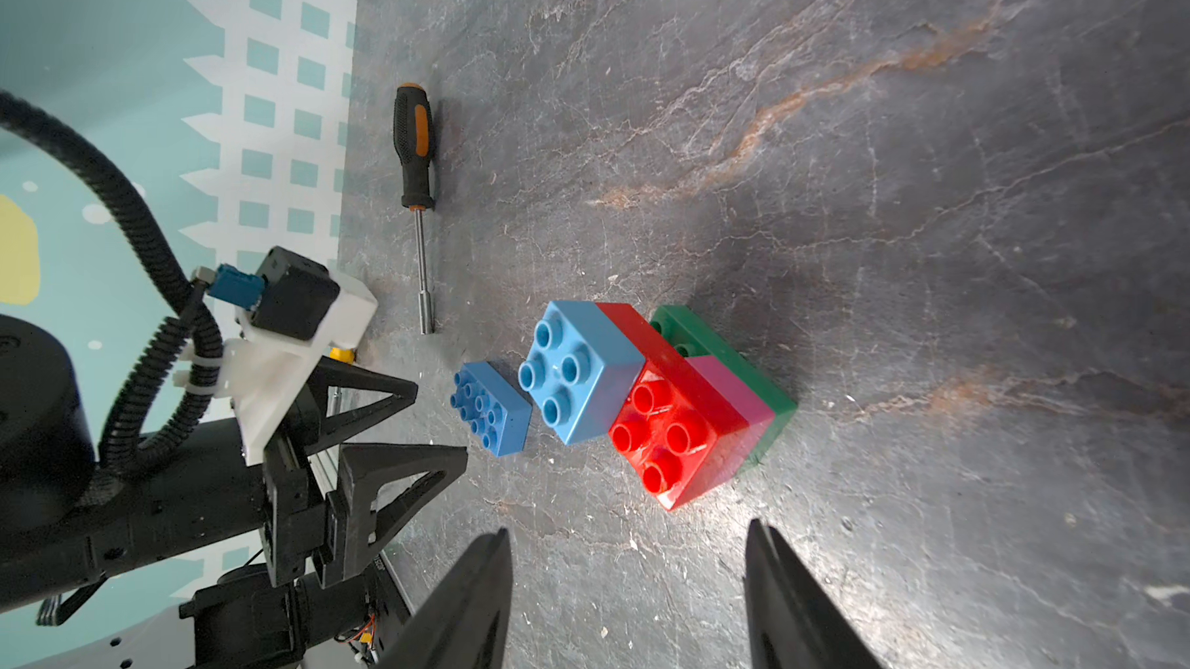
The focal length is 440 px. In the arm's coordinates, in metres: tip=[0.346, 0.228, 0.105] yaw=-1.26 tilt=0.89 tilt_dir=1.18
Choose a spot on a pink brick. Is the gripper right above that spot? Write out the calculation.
Pink brick: at (742, 396)
Spot straight below the gripper: (809, 482)
Offset right in the picture: about -0.011 m
Offset up in the picture: about 0.030 m
Picture right, in the arm's axes = (cos(yaw), sin(yaw)) = (cos(-1.26), sin(-1.26)) = (0.306, -0.952)
Picture up, in the arm's axes = (-sin(yaw), cos(yaw)) = (0.952, 0.306)
Move = offset right * picture right + offset up * picture up = -0.011 * (0.306, -0.952) + 0.030 * (0.952, 0.306) = (0.025, 0.020) m
Target = tip + move = (0.346, 0.228) + (0.025, 0.020) = (0.371, 0.248) m
Distance to move = sqrt(0.025^2 + 0.020^2) = 0.032 m
Lined up (within 0.02 m)? 0.032 >= 0.02, so no
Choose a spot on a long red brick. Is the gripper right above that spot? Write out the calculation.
Long red brick: at (670, 432)
Spot straight below the gripper: (809, 482)
Offset right in the picture: about -0.017 m
Offset up in the picture: about 0.021 m
Picture right, in the arm's axes = (cos(yaw), sin(yaw)) = (cos(-1.26), sin(-1.26)) = (0.306, -0.952)
Picture up, in the arm's axes = (-sin(yaw), cos(yaw)) = (0.952, 0.306)
Move = offset right * picture right + offset up * picture up = -0.017 * (0.306, -0.952) + 0.021 * (0.952, 0.306) = (0.015, 0.023) m
Target = tip + move = (0.346, 0.228) + (0.015, 0.023) = (0.361, 0.251) m
Distance to move = sqrt(0.015^2 + 0.023^2) = 0.027 m
Lined up (within 0.02 m)? 0.027 >= 0.02, so no
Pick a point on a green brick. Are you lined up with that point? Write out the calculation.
Green brick: at (721, 350)
Spot straight below the gripper: (809, 482)
Offset right in the picture: about -0.029 m
Offset up in the picture: about 0.045 m
Picture right, in the arm's axes = (cos(yaw), sin(yaw)) = (cos(-1.26), sin(-1.26)) = (0.306, -0.952)
Picture up, in the arm's axes = (-sin(yaw), cos(yaw)) = (0.952, 0.306)
Move = offset right * picture right + offset up * picture up = -0.029 * (0.306, -0.952) + 0.045 * (0.952, 0.306) = (0.034, 0.041) m
Target = tip + move = (0.346, 0.228) + (0.034, 0.041) = (0.380, 0.269) m
Distance to move = sqrt(0.034^2 + 0.041^2) = 0.053 m
Lined up (within 0.02 m)? 0.053 >= 0.02, so no
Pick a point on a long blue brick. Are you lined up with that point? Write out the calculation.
Long blue brick: at (491, 409)
Spot straight below the gripper: (809, 482)
Offset right in the picture: about -0.183 m
Offset up in the picture: about 0.010 m
Picture right, in the arm's axes = (cos(yaw), sin(yaw)) = (cos(-1.26), sin(-1.26)) = (0.306, -0.952)
Picture up, in the arm's axes = (-sin(yaw), cos(yaw)) = (0.952, 0.306)
Move = offset right * picture right + offset up * picture up = -0.183 * (0.306, -0.952) + 0.010 * (0.952, 0.306) = (-0.046, 0.177) m
Target = tip + move = (0.346, 0.228) + (-0.046, 0.177) = (0.300, 0.405) m
Distance to move = sqrt((-0.046)^2 + 0.177^2) = 0.183 m
Lined up (within 0.02 m)? 0.183 >= 0.02, so no
